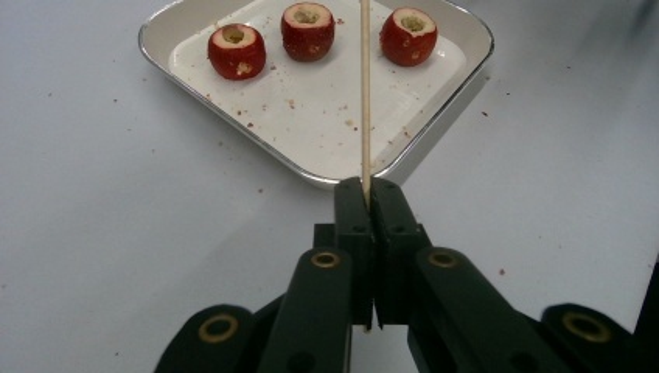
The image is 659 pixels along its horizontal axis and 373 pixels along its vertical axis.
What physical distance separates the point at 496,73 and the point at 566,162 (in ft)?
0.22

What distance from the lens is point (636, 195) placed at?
163 mm

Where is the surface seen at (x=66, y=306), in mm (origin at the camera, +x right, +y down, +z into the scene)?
(-95, 43, 121)

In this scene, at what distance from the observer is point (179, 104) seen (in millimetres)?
171

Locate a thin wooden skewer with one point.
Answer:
(366, 94)

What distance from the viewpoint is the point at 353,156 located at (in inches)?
6.26

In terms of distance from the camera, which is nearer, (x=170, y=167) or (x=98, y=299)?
(x=98, y=299)

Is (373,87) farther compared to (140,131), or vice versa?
(373,87)

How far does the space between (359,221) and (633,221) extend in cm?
15.5

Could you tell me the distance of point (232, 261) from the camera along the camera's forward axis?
133mm

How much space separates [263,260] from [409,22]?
0.15 metres

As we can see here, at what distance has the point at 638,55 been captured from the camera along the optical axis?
21.9cm

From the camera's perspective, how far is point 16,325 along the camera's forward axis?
0.12m

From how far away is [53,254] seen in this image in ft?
0.42

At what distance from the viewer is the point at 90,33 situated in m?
0.19

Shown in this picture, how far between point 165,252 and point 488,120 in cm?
17.0

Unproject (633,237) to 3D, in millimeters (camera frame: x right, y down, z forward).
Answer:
(137, 23, 151)

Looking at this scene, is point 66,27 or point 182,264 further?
point 66,27
